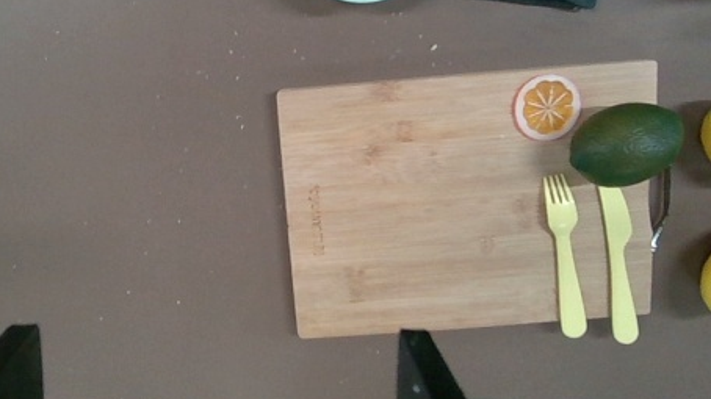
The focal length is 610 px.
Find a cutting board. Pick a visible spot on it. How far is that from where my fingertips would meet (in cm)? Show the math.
Where the fingertips would meet: at (225, 343), depth ~ 16.4 cm
Cutting board: at (415, 218), depth ~ 54.9 cm
Forward = object depth - fingertip depth = 54.9 - 16.4 = 38.5 cm
Right of the fingertips ~ 14.7 cm
Down from the fingertips ~ 2.7 cm
Distance = sqrt(forward**2 + right**2 + down**2) = sqrt(38.5**2 + 14.7**2 + 2.7**2) = 41.3 cm
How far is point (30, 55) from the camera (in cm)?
55.1
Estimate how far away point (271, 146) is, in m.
0.557
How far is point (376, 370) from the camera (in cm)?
59.3
